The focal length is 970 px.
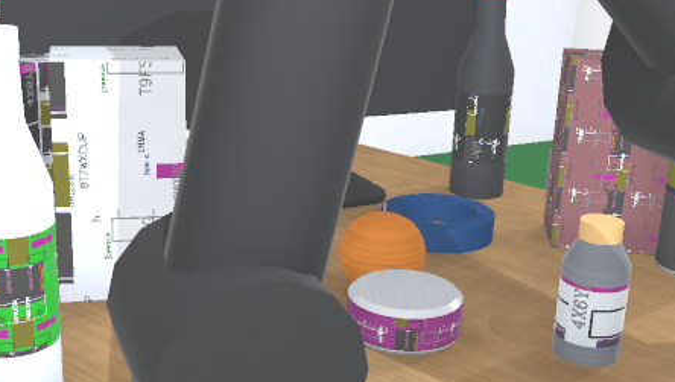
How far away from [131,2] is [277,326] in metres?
0.614

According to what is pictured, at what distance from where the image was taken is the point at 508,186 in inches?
43.68

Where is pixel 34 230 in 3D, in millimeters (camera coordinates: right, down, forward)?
(-177, 23, 563)

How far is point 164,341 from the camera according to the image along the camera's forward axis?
14.61 inches

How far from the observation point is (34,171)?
1.841ft

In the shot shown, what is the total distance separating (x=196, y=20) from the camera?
37.77 inches

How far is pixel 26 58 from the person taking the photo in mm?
777

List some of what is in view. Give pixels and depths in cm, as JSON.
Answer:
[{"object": "bottle", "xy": [484, 101], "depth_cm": 102.5}, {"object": "box", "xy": [111, 154], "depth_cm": 72.5}, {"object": "can", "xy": [406, 311], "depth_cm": 67.9}]

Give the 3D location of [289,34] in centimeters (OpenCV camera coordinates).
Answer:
(-1.8, -6.0, 37.0)

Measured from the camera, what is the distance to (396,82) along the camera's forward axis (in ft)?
3.568

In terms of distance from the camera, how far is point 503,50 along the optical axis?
40.25 inches

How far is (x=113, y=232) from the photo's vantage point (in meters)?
0.743
